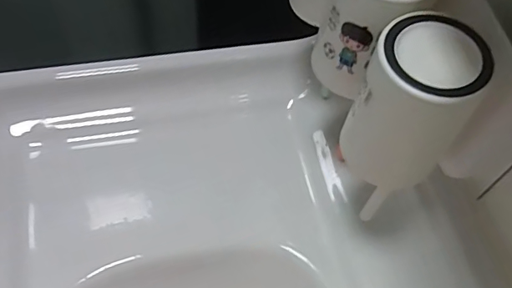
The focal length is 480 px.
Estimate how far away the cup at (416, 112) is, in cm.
32.9
